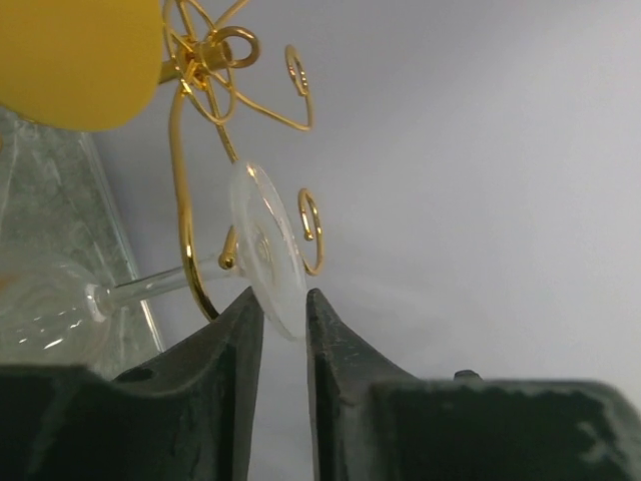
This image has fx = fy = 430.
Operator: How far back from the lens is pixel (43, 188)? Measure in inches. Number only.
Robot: 18.3
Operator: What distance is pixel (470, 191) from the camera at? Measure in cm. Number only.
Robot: 51.6
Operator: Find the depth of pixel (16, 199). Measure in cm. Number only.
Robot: 43.2
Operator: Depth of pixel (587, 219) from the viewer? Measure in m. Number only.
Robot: 0.499
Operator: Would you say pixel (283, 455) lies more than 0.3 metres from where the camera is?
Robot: yes
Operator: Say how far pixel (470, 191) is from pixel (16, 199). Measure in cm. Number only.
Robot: 49.9
